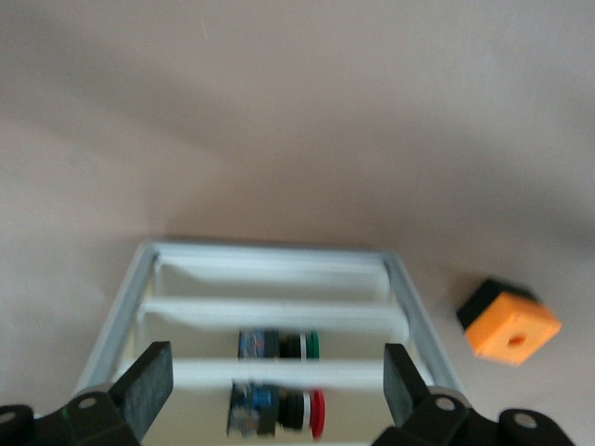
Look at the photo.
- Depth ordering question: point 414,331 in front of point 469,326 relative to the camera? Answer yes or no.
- yes
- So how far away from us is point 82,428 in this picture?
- about 92 mm
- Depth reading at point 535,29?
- about 296 mm
